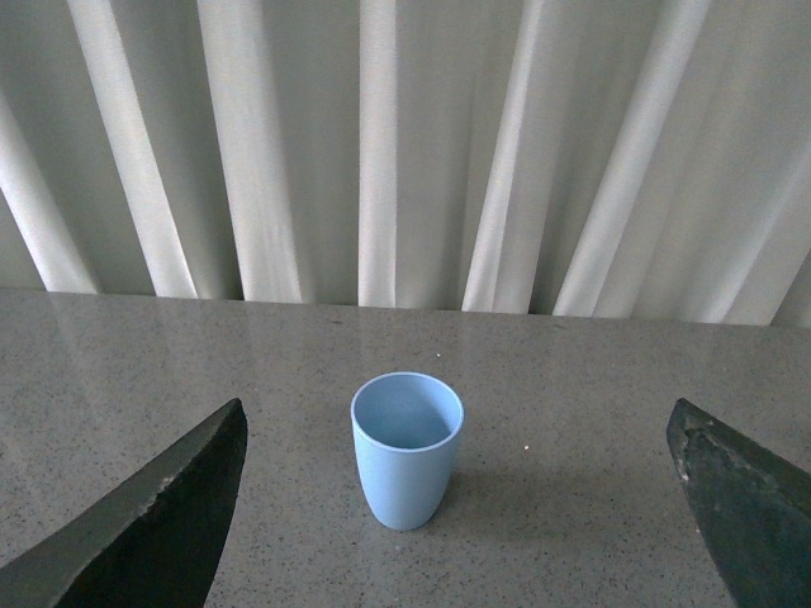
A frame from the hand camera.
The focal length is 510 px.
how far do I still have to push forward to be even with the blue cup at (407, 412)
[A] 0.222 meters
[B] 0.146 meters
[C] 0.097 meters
[A] 0.222 meters

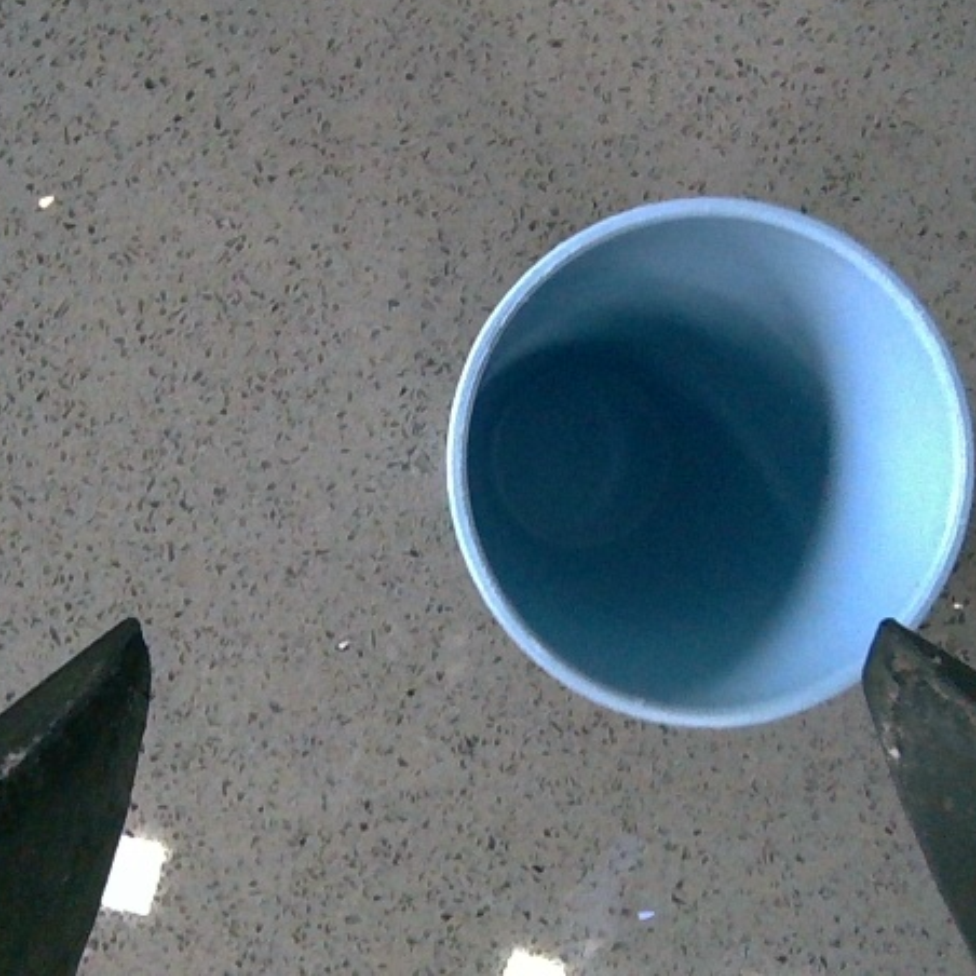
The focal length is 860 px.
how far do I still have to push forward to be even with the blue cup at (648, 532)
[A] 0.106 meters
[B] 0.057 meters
[A] 0.106 meters

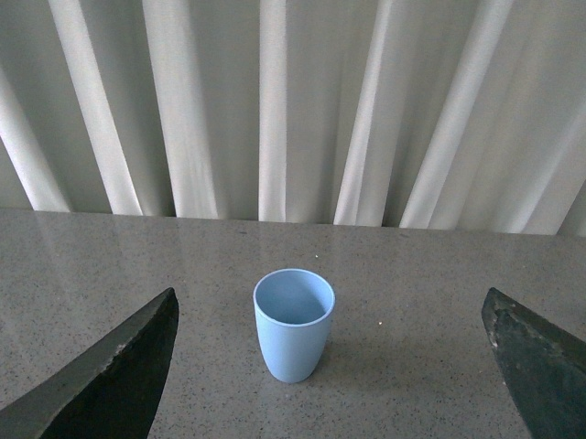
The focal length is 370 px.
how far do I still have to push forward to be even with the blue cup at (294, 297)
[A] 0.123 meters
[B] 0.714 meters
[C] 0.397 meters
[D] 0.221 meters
[D] 0.221 meters

